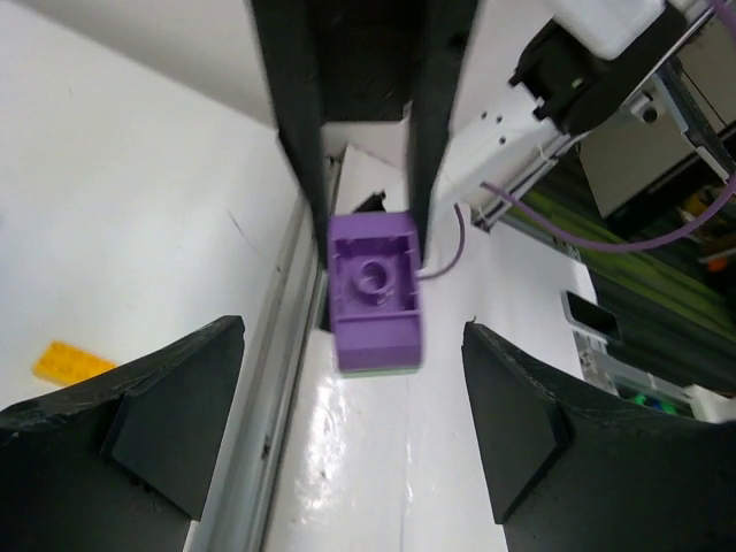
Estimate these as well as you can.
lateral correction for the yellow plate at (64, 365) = left
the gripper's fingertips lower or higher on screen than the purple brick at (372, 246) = lower
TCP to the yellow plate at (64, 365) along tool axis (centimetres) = 11.4
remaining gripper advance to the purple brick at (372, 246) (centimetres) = 3.7
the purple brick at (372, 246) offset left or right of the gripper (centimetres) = right 0.7
